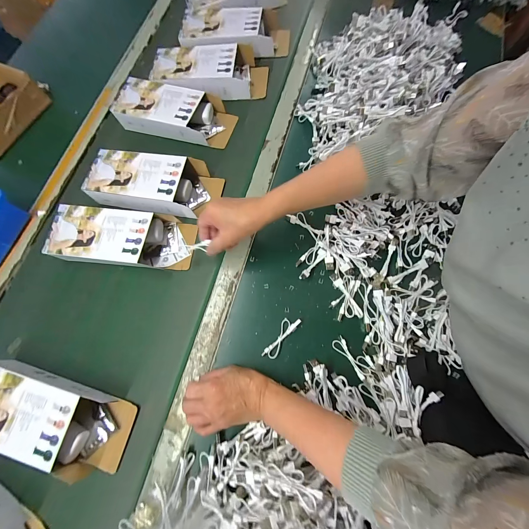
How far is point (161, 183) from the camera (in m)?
0.453
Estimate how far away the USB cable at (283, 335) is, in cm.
38.2
